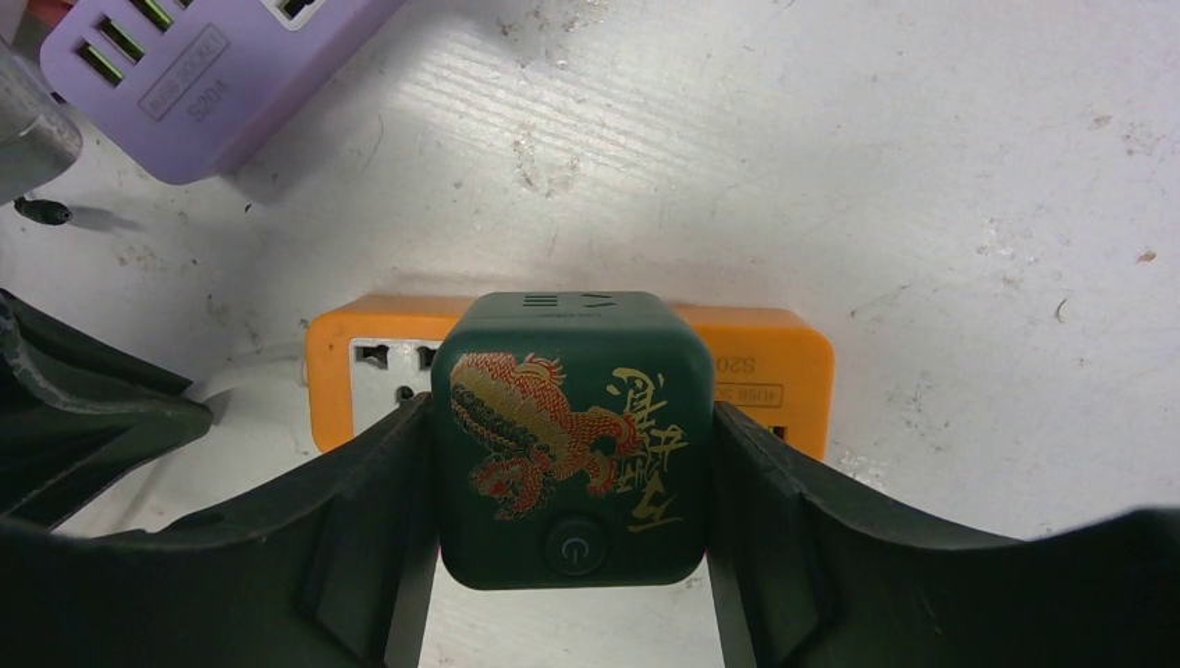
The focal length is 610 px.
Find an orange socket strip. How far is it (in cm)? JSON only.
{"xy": [772, 354], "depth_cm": 17.7}
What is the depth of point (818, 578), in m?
0.071
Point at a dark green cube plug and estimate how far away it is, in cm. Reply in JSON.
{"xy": [571, 375], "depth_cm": 11.3}
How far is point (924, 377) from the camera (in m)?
0.203
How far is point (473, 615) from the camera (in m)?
0.237
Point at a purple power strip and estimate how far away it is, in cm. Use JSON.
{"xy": [185, 75], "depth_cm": 16.9}
